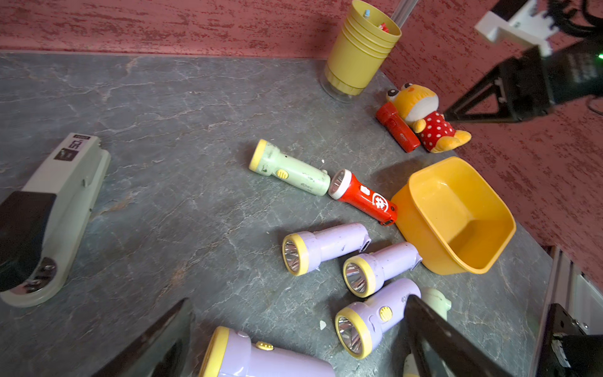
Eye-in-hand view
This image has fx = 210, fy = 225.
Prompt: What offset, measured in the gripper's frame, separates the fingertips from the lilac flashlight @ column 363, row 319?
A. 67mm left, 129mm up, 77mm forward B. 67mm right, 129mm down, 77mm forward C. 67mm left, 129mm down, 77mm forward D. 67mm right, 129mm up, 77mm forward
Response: B. 67mm right, 129mm down, 77mm forward

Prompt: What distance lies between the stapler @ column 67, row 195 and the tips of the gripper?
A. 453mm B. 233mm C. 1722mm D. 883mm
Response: B. 233mm

